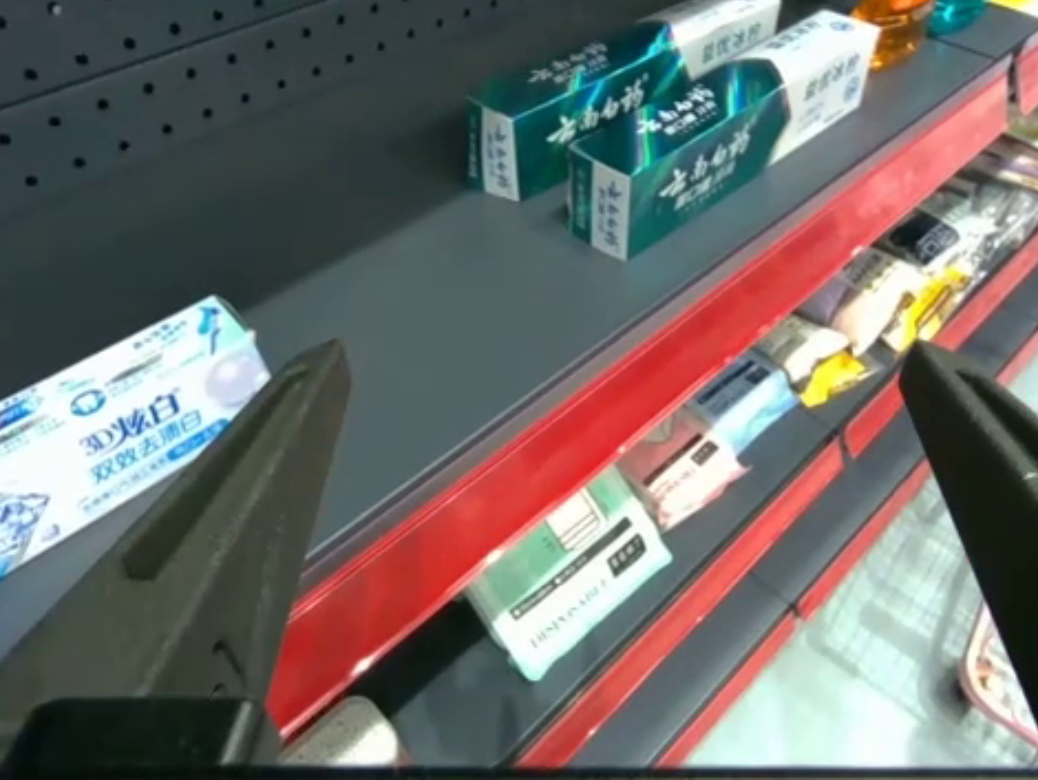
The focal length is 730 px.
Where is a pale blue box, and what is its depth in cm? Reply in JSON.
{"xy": [58, 454], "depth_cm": 24.9}
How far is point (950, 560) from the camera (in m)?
1.24
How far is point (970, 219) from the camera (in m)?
0.89
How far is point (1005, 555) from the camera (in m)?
0.10
